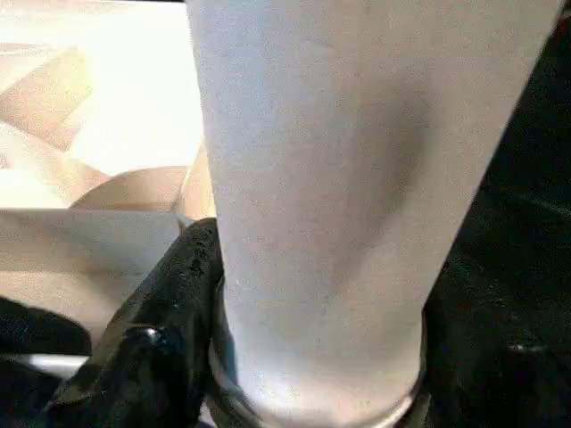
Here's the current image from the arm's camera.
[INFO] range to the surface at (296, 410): 7.4 cm.
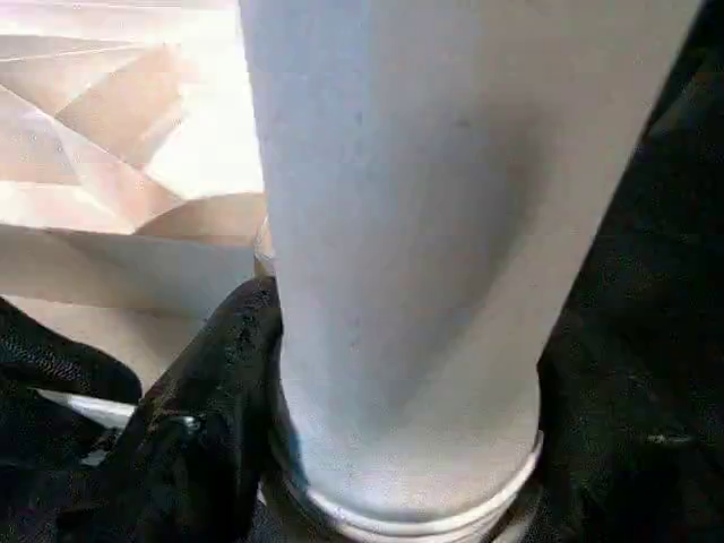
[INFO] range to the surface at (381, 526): 7.8 cm.
